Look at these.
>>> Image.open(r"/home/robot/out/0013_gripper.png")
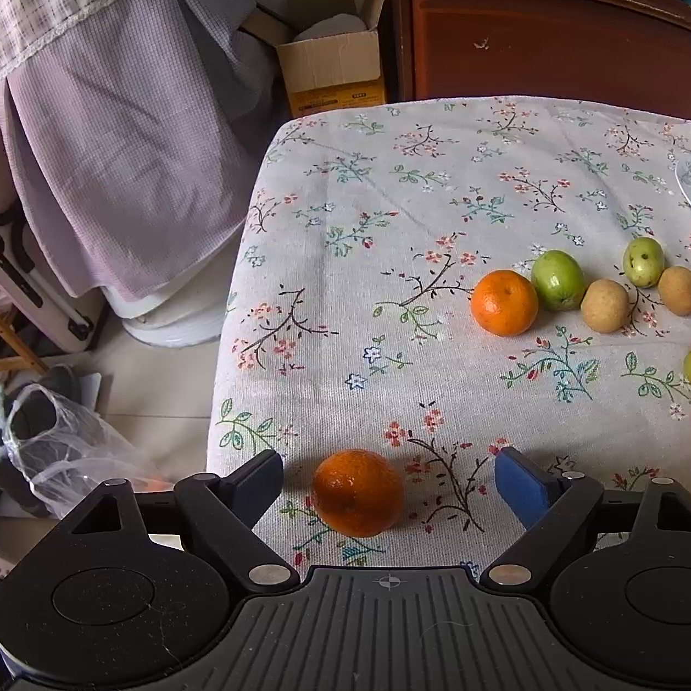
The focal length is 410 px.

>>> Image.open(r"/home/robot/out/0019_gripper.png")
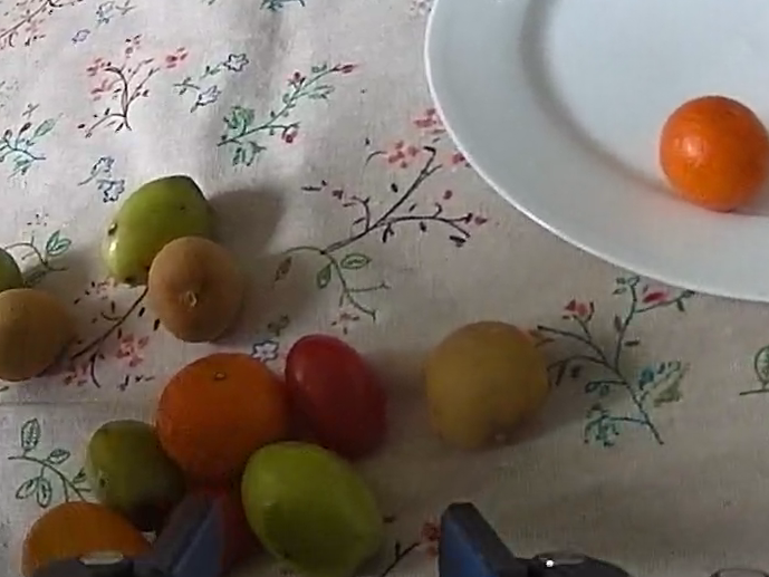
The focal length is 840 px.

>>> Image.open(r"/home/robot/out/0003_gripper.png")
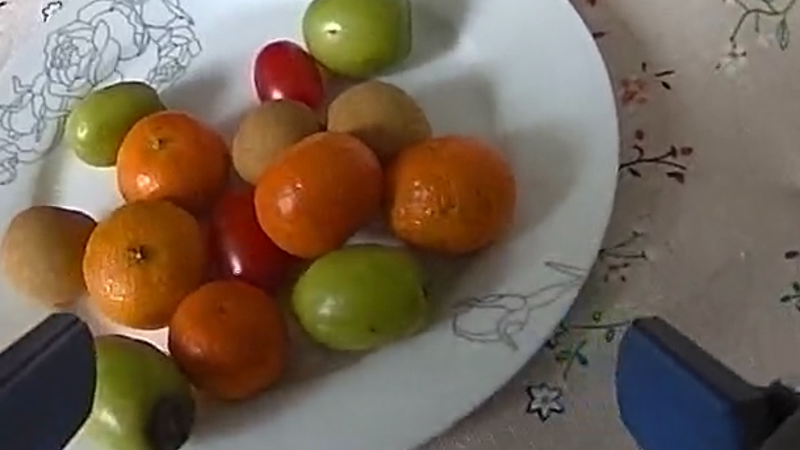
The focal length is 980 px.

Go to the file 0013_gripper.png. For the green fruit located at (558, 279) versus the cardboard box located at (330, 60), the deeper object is the cardboard box.
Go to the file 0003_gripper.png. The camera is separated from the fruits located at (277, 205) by 24.6 cm.
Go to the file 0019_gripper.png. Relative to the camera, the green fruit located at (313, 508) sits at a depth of 14.9 cm.
